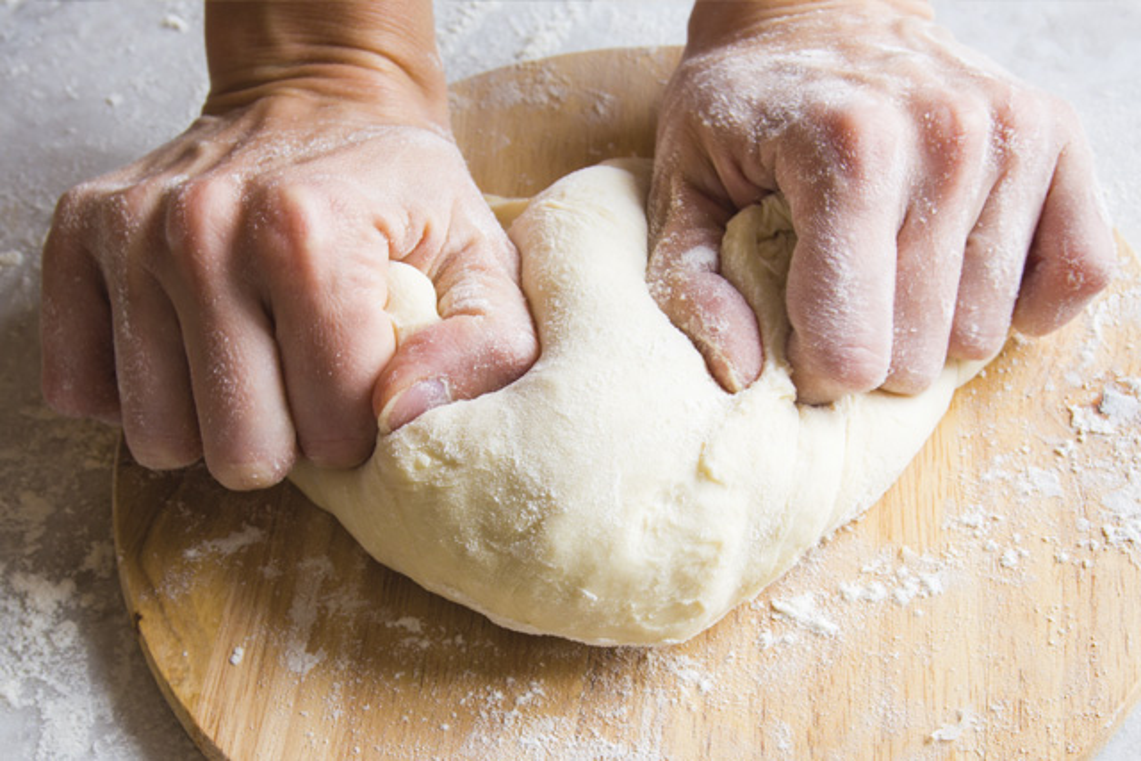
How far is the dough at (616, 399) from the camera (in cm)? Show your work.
Opposite edges: (776, 200), (468, 608)
True span ≈ 10.0 cm
Apparent span = √((776 − 468)² + (608 − 200)²) = 511 px
Focal length ≈ 2060 px
Depth = focal length × true span ÷ apparent span = 2060 × 10.0 ÷ 511 = 40.3 cm
